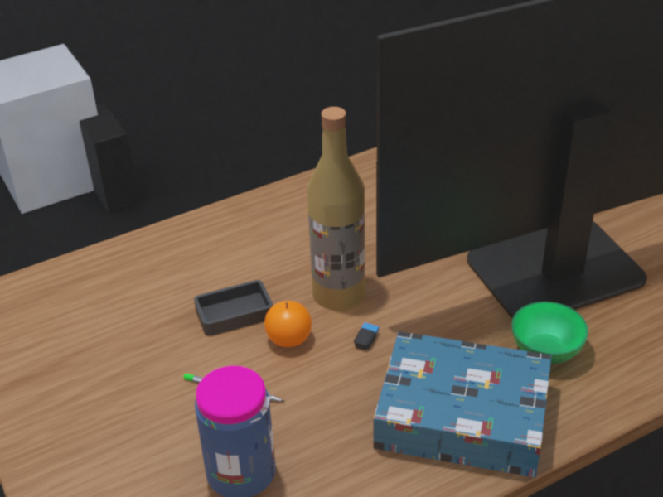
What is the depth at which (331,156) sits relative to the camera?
1294mm

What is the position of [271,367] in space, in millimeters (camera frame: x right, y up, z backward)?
(-80, -158, -1352)

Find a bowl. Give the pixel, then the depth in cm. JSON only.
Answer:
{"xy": [549, 330], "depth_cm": 138.0}

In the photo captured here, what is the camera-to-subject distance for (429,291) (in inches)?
57.46

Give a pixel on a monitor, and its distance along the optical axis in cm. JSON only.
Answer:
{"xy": [520, 145], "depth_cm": 130.4}

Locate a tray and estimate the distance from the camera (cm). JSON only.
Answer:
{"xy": [232, 307], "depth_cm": 143.9}

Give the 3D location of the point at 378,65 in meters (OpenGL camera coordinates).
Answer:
(0.053, 0.206, -1.149)

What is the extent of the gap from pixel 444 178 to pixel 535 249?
0.288m

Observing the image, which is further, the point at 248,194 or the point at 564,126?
the point at 248,194

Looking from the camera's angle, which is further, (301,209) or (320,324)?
(301,209)

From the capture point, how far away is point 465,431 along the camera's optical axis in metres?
1.188

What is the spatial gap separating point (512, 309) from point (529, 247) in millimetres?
140

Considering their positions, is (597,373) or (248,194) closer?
(597,373)

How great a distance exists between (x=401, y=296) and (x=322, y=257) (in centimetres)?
14.6

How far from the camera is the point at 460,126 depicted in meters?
1.245

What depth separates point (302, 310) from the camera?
4.455ft

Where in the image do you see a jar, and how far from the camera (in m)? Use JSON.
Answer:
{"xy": [235, 431], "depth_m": 1.109}

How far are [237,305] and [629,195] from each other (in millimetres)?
577

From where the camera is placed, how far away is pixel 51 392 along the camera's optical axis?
1328 mm

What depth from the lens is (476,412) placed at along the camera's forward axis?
120.9 cm

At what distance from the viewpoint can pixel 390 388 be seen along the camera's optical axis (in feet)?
4.077
